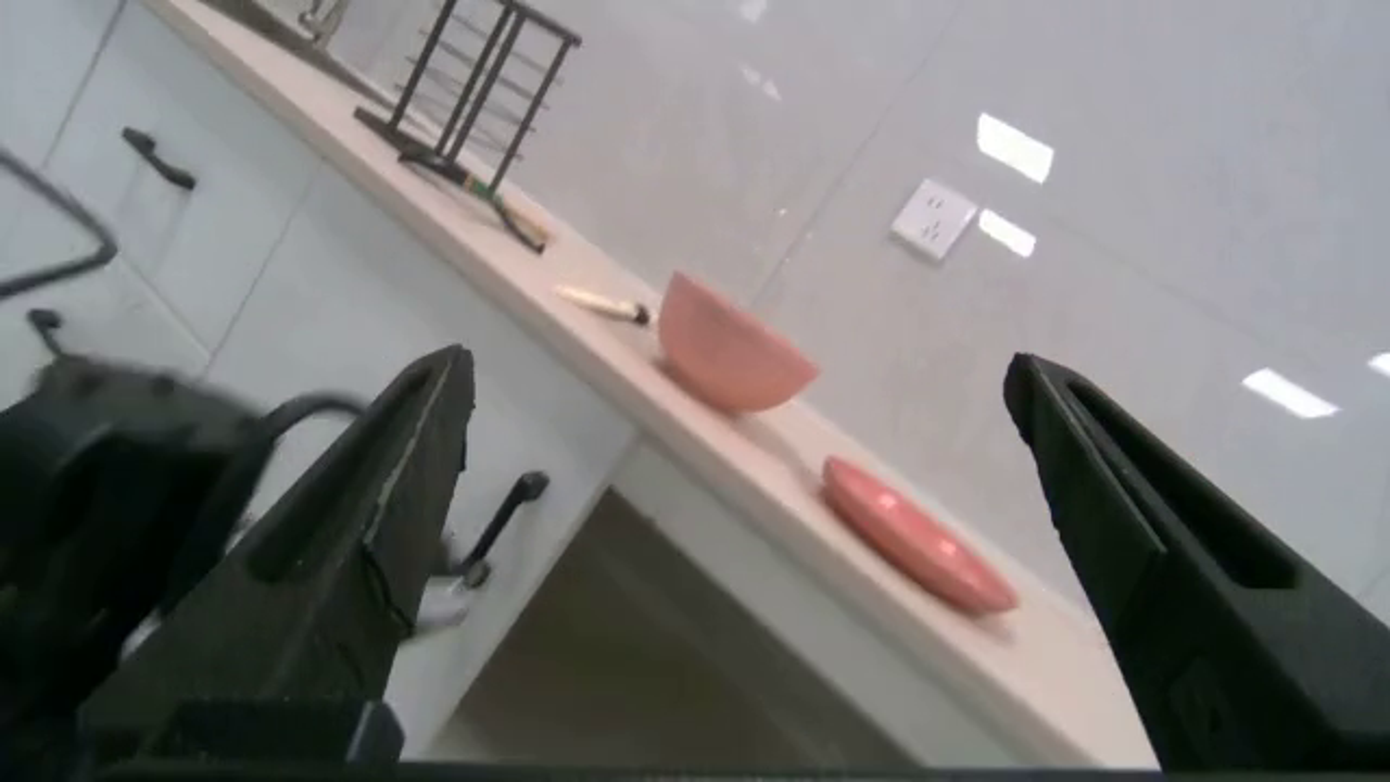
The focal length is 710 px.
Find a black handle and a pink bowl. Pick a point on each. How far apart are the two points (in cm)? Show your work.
Black handle: pixel (177, 174), depth ≈ 67.3 cm
Pink bowl: pixel (735, 366), depth ≈ 52.6 cm
Gap across the image ≈ 55.8 cm
Depth gap = 67.3 − 52.6 = 14.7 cm
Straight-line distance = √(gap across the image² + depth gap²) = √(55.8² + 14.7²) = 57.7 cm
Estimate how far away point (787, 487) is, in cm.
47.7
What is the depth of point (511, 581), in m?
0.507
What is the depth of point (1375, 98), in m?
0.804
